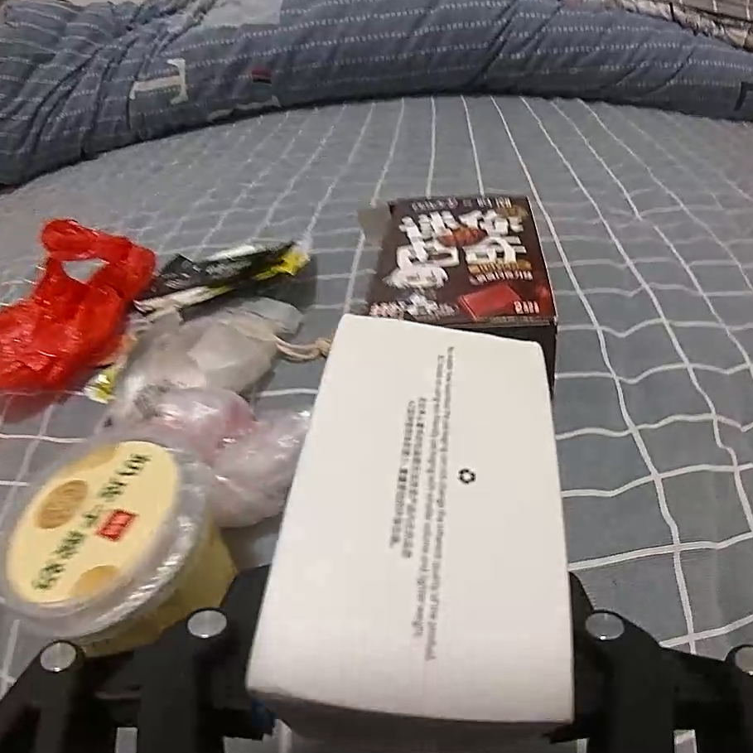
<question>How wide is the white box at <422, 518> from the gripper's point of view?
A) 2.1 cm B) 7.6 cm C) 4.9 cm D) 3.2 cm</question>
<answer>C</answer>
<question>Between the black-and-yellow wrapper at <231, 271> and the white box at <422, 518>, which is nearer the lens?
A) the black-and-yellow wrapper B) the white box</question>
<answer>B</answer>
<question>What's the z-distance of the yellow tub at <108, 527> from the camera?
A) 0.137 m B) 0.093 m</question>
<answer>A</answer>
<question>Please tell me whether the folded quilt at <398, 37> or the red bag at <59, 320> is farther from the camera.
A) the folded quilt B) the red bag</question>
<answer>A</answer>
